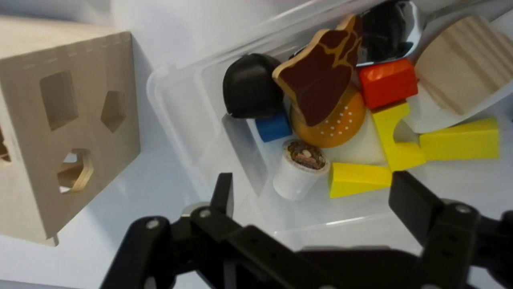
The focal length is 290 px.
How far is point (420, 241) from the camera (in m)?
0.13
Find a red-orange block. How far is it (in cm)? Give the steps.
Position in the image: (388, 84)
Endpoints: (384, 63), (393, 103)
Size in pixels = √((393 - 384)² + (103 - 63)²) = 41 px
Real size ≈ 3.5 cm
Distance = focal length × real size / size in pixels = 290 × 3.5 / 41 = 24.8 cm
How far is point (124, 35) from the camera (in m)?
0.28
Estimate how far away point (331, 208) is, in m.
0.35
